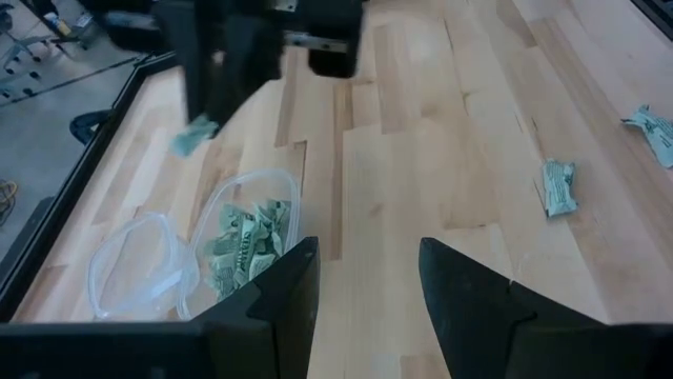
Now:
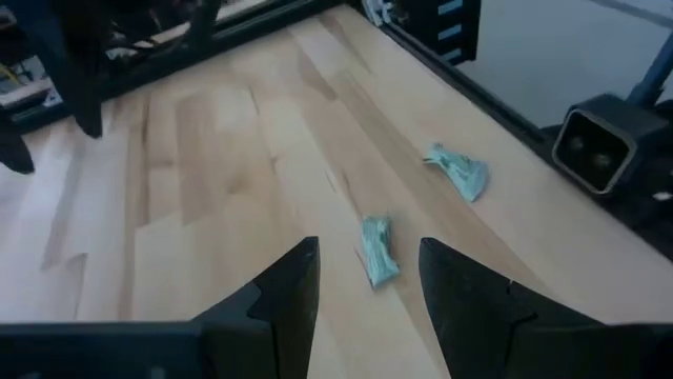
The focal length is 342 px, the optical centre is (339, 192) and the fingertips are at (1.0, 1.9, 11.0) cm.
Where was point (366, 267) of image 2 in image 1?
[544, 200]
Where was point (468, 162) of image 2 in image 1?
out of view
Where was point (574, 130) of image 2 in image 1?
out of view
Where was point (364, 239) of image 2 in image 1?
[547, 177]
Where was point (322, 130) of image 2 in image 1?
[516, 74]
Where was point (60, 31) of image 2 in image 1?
out of view
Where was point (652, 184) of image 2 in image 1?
out of view
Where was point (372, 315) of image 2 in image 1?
[545, 240]
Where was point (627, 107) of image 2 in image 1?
out of view
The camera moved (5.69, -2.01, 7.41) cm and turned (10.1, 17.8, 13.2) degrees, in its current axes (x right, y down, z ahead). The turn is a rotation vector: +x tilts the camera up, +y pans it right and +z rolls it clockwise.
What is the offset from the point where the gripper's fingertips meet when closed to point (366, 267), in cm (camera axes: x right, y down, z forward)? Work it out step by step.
Match in image 1: (544, 200)
Lens distortion: small
Without the rotation = (544, 200) rotated by (-10.1, -17.8, -13.2) degrees = (424, 226)
Parallax in x = 424 - 366 = 58 px
Pixels from centre = 424 - 339 = 85 px
Depth = (focal length * move right - pixels from centre * move ahead) / parallax = (342 * 5.69 - 85 * 7.41) / 58 = (1945.98 - 629.85) / 58 = 1316.13 / 58 = 22.7 cm
Right of the camera = (x - centre x) * depth / focal length = (366 - 339) * 22.7 / 342 = 1.8 cm
Down from the camera = (y - centre y) * depth / focal length = (267 - 192) * 22.7 / 342 = 5.0 cm
Offset = (right, down, depth) - fingertips = (1.8, 5.0, 22.7) - (1.0, 1.9, 11.0) = (0.8, 3.1, 11.7) cm
Would the fingertips close on that exact spot? no
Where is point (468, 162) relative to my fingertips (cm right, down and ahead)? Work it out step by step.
Match in image 1: out of view, so can't triangulate
Depth by eye ~ 24.5 cm
Right of the camera = (x - centre x) * depth / focal length = (468 - 339) * 24.5 / 342 = 9.2 cm
Down from the camera = (y - centre y) * depth / focal length = (162 - 192) * 24.5 / 342 = -2.1 cm
Offset = (right, down, depth) - fingertips = (9.2, -2.1, 24.5) - (1.0, 1.9, 11.0) = (8.2, -4.0, 13.5) cm
Would the fingertips close on that exact spot? no
